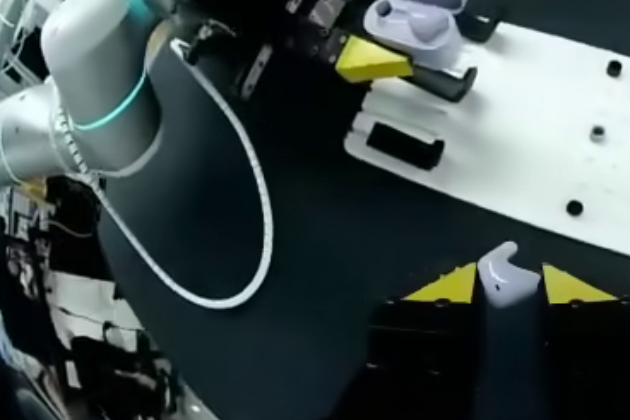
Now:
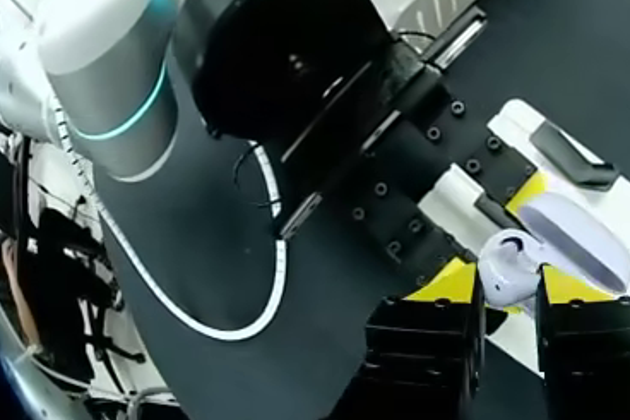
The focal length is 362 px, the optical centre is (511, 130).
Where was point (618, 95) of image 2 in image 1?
out of view
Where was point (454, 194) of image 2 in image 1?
[389, 87]
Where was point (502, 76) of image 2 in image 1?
out of view
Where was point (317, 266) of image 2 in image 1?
[295, 197]
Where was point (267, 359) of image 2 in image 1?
[273, 312]
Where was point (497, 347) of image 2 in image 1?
[459, 202]
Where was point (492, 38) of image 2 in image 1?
out of view
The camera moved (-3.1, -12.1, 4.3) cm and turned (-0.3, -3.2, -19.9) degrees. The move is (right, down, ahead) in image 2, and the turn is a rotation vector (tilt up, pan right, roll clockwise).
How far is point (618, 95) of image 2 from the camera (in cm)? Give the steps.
Same point in image 1: out of view, so can't triangulate
Depth ~ 30.5 cm
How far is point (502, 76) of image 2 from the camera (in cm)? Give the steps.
Same point in image 1: out of view, so can't triangulate
Depth ~ 31.3 cm
